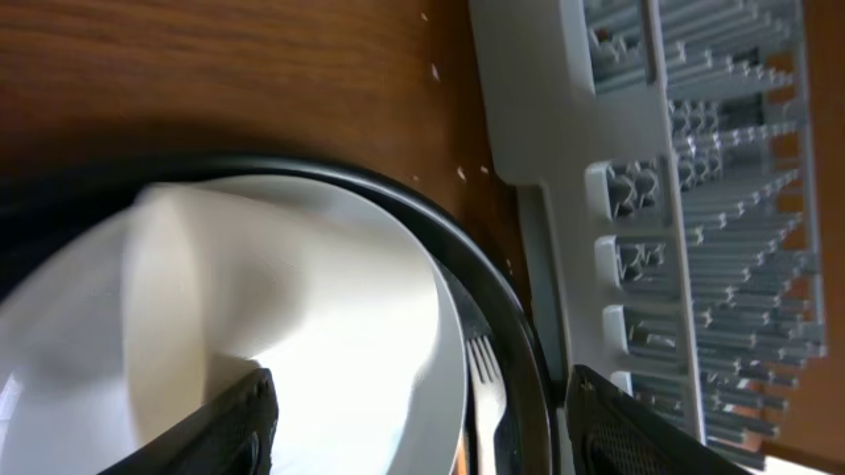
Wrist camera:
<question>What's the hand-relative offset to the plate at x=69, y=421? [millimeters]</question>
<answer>left 108 millimeters, then down 36 millimeters, then forward 21 millimeters</answer>
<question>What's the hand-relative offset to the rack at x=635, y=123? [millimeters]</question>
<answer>right 108 millimeters, then up 30 millimeters, then forward 148 millimeters</answer>
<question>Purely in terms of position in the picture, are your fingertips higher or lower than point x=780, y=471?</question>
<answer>higher</answer>
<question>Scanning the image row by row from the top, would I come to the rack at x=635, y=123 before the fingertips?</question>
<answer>yes</answer>
